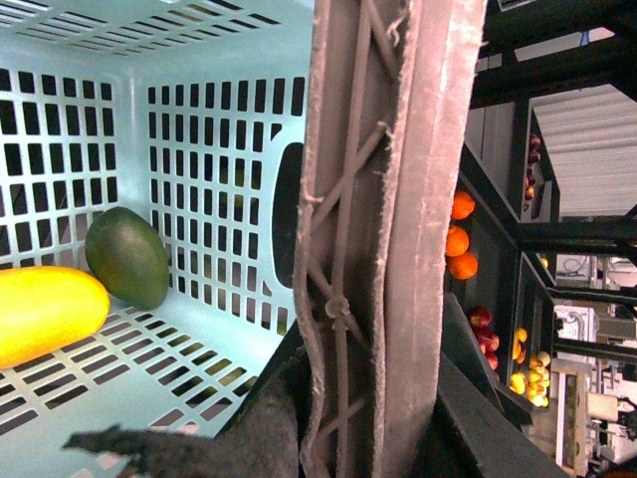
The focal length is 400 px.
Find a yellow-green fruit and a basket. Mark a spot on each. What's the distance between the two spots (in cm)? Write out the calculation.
Yellow-green fruit: pixel (54, 306), depth ≈ 25.9 cm
Basket: pixel (160, 109), depth ≈ 31.2 cm
Gap in the image plane ≈ 15.6 cm
Depth gap = 31.2 - 25.9 = 5.3 cm
Distance = √(gap in the image plane² + depth gap²) = √(15.6² + 5.3²) = 16.5 cm
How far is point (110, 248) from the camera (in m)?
0.304
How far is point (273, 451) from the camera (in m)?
0.061
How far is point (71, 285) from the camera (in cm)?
27.3
